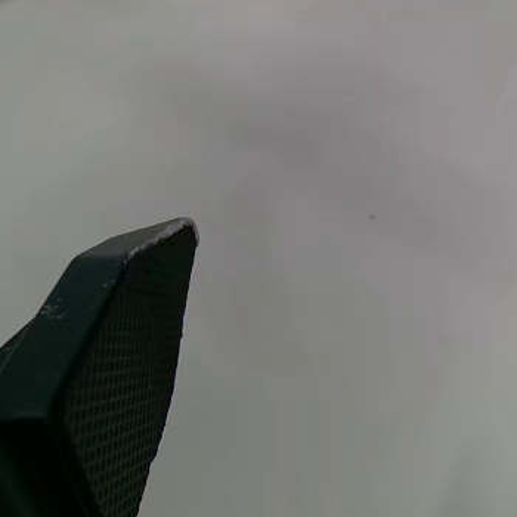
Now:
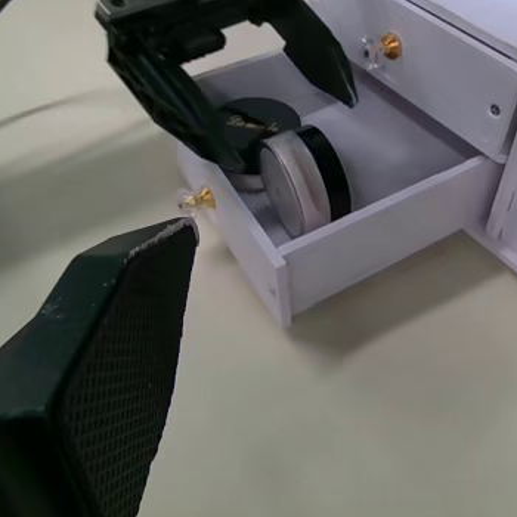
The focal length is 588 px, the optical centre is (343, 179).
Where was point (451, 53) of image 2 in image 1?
out of view
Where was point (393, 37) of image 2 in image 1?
out of view
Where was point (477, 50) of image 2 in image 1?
out of view
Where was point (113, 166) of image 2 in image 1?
out of view
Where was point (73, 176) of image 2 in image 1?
out of view
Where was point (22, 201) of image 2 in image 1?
out of view
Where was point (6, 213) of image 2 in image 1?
out of view
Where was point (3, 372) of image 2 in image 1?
on the gripper
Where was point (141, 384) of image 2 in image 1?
on the gripper
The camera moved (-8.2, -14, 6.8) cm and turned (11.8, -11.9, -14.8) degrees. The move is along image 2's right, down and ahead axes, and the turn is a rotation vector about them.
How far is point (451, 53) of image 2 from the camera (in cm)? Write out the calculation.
Match in image 1: out of view, so can't triangulate
Depth ≈ 27.3 cm
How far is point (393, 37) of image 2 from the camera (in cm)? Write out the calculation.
Match in image 1: out of view, so can't triangulate
Depth ≈ 29.8 cm
